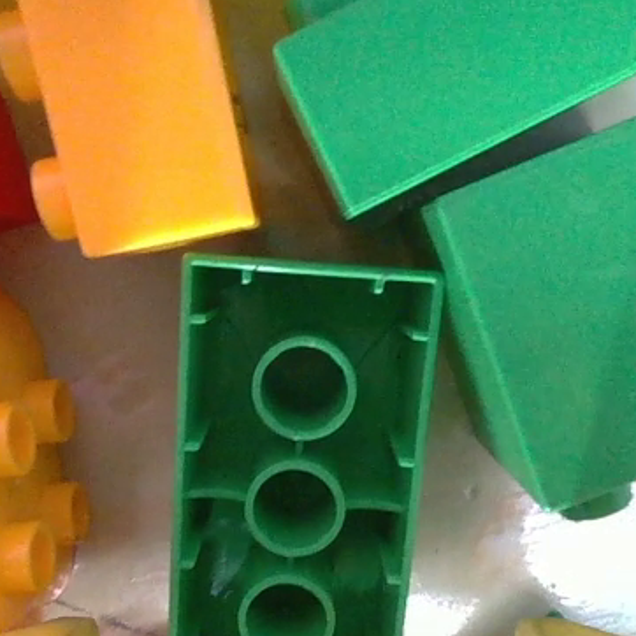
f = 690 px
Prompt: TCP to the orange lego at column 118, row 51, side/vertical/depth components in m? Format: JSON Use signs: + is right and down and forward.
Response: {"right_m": -0.020, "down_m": -0.069, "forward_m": 0.010}

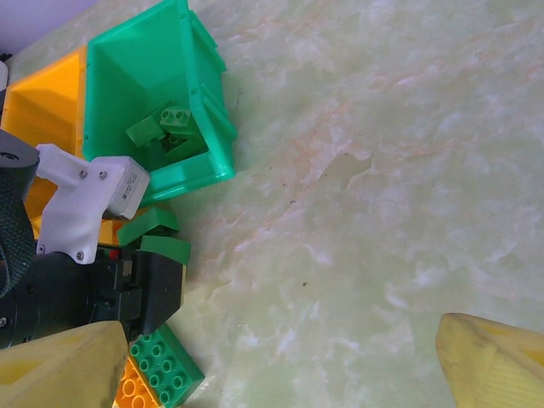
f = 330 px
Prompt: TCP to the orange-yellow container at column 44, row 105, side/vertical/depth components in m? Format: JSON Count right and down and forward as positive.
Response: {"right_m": -0.280, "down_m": -0.015, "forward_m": 0.340}

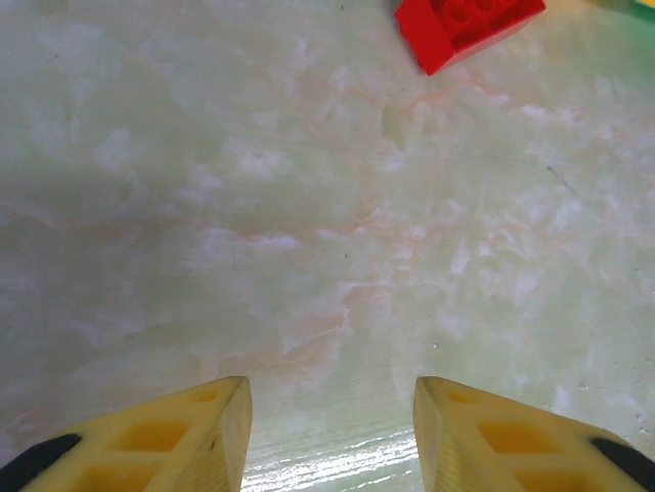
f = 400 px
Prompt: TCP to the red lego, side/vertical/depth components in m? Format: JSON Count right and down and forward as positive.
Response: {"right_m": 0.044, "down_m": -0.069, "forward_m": 0.117}

